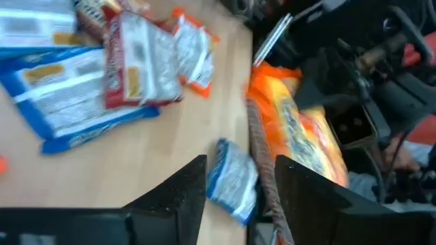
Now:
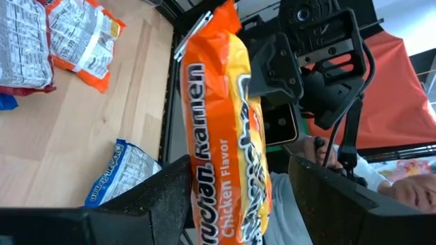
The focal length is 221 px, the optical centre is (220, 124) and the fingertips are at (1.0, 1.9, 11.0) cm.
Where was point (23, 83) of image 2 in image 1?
[165, 96]
